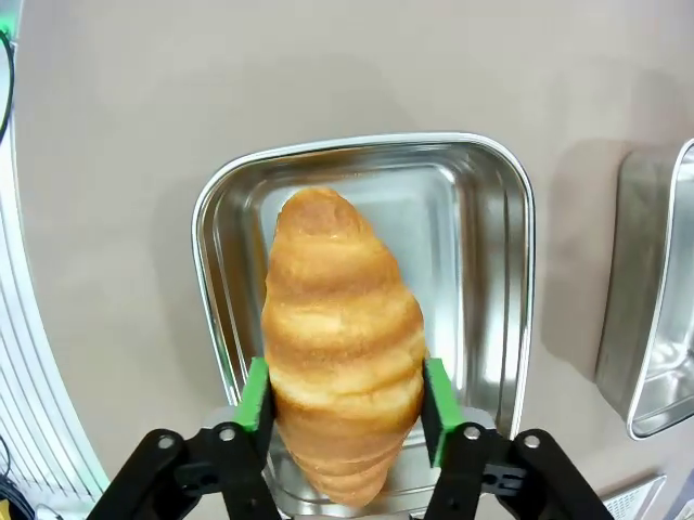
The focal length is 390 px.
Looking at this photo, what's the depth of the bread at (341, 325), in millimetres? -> The camera is 107 millimetres from the bread at (341, 325).
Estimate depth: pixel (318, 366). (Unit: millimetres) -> 108 millimetres from the camera.
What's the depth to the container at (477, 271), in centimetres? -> Looks like 18.5 centimetres.
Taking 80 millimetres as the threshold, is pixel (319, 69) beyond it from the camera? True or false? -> True.
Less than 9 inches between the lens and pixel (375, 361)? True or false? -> True.
